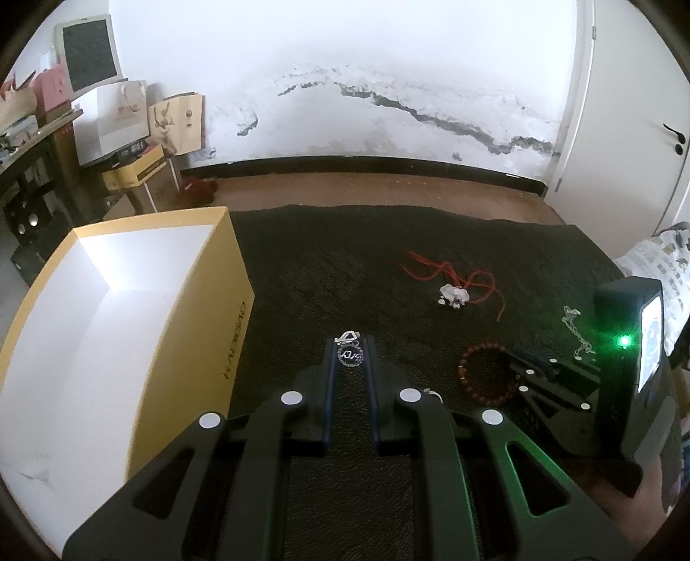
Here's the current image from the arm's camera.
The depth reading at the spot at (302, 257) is 31.0 centimeters.
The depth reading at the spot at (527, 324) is 24.6 centimeters.
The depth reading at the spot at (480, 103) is 112.6 centimeters.
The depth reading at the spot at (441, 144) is 133.8 centimeters.
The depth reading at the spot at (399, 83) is 109.0 centimeters.
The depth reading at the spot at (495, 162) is 138.5 centimeters.
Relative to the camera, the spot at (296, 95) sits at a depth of 113.2 centimeters.
